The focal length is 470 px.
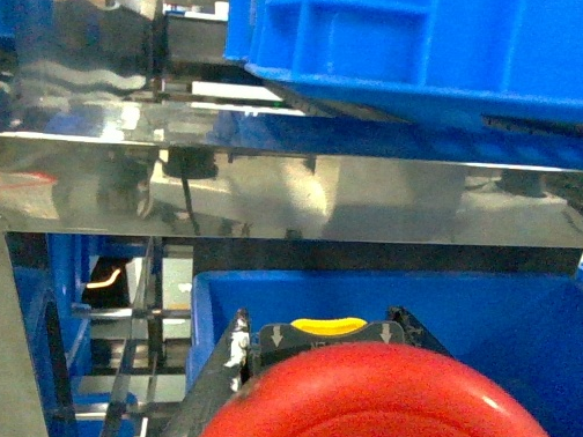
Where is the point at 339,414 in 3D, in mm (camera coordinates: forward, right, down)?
(66, 7, 28)

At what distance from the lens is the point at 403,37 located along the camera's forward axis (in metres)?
0.15

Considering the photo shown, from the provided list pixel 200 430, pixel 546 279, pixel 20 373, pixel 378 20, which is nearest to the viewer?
pixel 200 430

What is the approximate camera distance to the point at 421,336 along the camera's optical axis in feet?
0.28

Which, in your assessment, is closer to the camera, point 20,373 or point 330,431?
point 330,431

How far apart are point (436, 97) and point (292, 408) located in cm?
13.0

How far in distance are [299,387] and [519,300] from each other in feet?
2.00

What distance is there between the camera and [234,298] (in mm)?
510

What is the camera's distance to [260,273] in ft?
1.70

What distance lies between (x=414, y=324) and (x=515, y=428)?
0.03 meters

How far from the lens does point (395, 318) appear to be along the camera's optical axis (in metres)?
0.09

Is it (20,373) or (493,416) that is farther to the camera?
(20,373)

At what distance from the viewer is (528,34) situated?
15.9 centimetres

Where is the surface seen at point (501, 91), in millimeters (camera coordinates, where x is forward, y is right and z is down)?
(161, 71, -43)

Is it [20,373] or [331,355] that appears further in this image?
[20,373]

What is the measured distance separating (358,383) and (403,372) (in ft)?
0.05

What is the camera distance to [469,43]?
0.508ft

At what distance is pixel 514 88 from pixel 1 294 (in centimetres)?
19.8

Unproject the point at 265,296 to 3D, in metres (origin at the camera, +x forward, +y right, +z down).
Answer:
(0.516, -0.029, 0.086)

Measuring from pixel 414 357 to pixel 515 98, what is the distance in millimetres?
117

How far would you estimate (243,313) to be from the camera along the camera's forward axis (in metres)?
0.10

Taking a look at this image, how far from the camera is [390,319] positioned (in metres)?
0.09

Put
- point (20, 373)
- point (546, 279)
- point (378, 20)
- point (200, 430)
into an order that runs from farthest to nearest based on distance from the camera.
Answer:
point (546, 279), point (20, 373), point (378, 20), point (200, 430)
